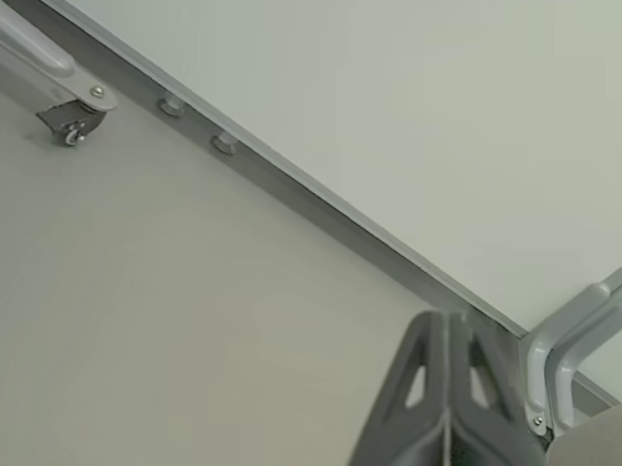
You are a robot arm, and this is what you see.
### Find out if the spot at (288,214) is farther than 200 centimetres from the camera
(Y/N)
N.

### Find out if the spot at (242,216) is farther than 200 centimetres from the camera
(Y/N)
N.

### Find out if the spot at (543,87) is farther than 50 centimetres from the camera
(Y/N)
Y.

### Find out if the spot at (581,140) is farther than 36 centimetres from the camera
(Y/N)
Y.

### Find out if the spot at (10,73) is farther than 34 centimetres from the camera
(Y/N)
Y.

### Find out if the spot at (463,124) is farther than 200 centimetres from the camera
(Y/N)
N.

